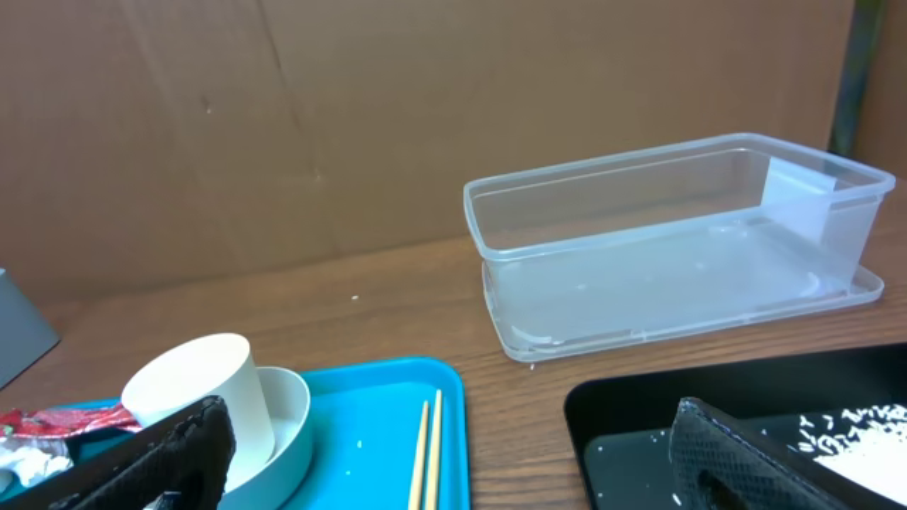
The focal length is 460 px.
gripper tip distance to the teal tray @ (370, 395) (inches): 11.7
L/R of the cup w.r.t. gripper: left
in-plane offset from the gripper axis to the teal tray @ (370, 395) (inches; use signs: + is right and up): (-2.6, -7.4)
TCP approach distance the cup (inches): 6.4
